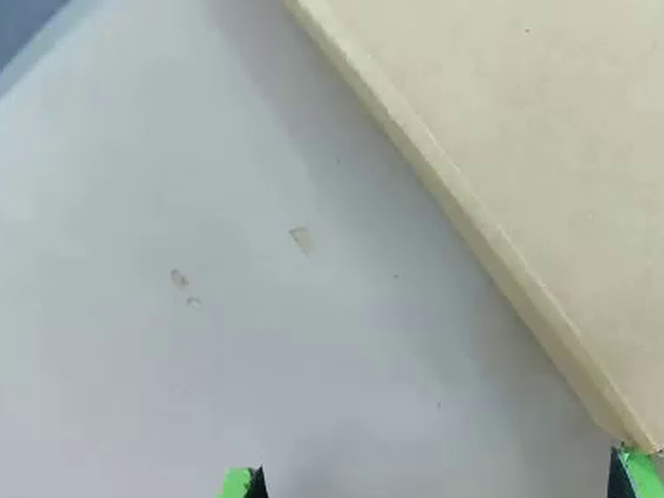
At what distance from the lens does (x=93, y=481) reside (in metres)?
0.27

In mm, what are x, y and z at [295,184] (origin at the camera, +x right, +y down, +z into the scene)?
(-16, -27, 265)

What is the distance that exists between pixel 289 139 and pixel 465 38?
13.6 cm

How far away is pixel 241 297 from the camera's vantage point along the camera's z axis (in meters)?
0.26

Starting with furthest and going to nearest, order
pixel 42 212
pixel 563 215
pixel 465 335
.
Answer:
pixel 42 212 > pixel 465 335 > pixel 563 215

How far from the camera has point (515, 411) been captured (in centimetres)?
22.3

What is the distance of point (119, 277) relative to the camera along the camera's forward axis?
0.28m

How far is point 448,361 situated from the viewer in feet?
0.77

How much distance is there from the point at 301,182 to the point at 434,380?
0.10 meters

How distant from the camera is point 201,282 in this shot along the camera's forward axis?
0.27m

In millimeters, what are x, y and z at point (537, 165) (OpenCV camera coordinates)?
(46, -19, 134)

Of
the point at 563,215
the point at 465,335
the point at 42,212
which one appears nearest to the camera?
the point at 563,215

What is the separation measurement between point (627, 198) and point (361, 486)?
0.524 ft

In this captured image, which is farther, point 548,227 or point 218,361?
point 218,361

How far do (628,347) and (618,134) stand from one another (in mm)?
48

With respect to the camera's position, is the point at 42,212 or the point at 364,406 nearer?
the point at 364,406

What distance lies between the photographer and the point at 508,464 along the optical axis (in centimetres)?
22.0

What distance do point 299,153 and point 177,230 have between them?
0.214 ft

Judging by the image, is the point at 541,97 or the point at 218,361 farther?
the point at 218,361

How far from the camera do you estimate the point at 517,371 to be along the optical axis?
0.23 metres

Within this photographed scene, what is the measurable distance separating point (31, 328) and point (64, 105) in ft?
0.39

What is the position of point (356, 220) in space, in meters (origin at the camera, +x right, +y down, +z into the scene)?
(0.010, -0.012, 0.254)

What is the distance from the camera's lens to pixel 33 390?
28.7cm
